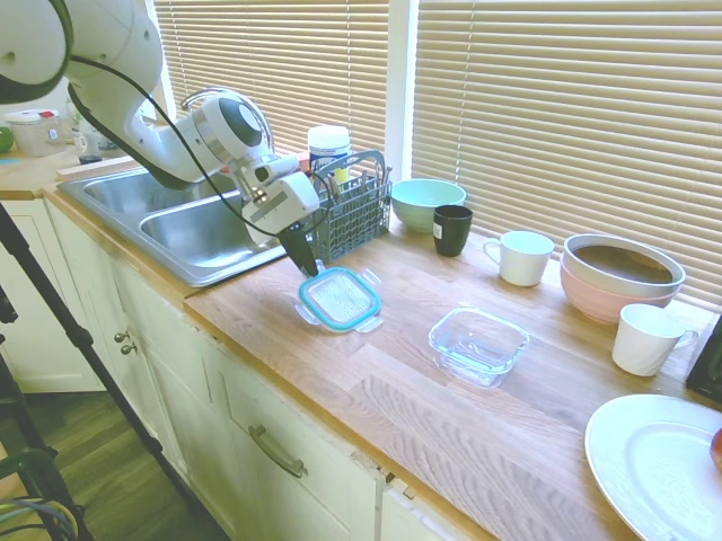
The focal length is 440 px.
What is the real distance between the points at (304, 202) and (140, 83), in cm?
29.5
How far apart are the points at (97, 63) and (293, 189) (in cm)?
32.4
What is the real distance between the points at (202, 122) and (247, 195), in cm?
14.9
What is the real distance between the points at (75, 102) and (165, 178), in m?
0.177
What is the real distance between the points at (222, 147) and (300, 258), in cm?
23.6
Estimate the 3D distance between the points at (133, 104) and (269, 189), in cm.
26.5
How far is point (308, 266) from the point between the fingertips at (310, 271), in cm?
1.6
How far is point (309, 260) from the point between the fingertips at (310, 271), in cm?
2.1
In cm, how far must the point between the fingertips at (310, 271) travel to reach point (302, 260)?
2.8
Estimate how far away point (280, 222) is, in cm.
78.4
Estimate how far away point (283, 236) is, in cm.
80.8
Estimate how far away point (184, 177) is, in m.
0.690
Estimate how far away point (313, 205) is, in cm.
73.3
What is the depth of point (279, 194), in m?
0.755
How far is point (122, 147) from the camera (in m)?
0.592
